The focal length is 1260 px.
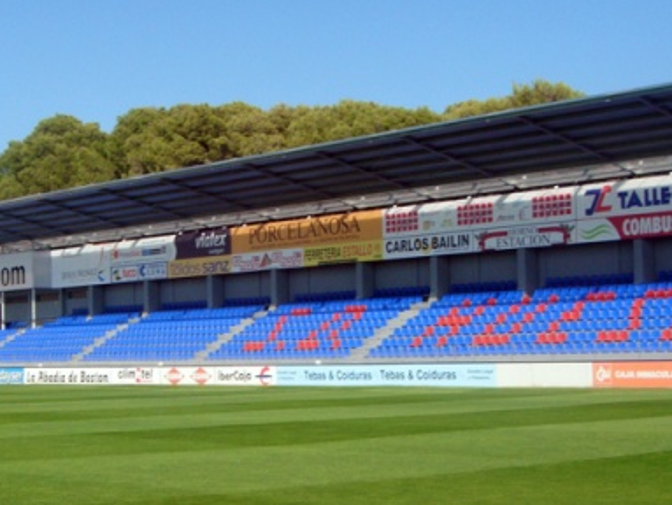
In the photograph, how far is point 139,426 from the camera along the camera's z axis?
995 inches

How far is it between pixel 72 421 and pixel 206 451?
877 centimetres

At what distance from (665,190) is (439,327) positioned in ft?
33.1

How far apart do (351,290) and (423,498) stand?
149 feet

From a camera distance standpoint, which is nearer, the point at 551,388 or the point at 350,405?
the point at 350,405

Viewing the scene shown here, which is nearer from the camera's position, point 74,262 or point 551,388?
point 551,388

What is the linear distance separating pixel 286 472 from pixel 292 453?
2695mm

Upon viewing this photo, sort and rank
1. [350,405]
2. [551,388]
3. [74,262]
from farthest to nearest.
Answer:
1. [74,262]
2. [551,388]
3. [350,405]

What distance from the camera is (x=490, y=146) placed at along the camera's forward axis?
4631 cm

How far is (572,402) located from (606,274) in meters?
20.2

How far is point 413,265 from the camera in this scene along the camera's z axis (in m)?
56.6

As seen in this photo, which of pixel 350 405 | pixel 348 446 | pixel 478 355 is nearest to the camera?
pixel 348 446

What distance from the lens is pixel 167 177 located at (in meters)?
54.2

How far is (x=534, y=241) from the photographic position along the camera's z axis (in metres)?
49.4

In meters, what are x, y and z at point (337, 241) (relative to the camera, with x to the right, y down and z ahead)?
(0.06, -0.50, 55.84)

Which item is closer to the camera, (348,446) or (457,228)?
(348,446)

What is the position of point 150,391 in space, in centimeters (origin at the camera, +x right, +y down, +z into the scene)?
(-643, 483, 4333)

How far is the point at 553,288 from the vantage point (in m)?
50.7

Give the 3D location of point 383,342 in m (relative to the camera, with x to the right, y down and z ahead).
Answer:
(1.87, 3.61, 50.49)

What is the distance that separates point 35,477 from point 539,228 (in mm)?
35512

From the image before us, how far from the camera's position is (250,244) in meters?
59.4

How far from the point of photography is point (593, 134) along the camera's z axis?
4401cm

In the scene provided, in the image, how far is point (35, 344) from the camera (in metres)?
65.4
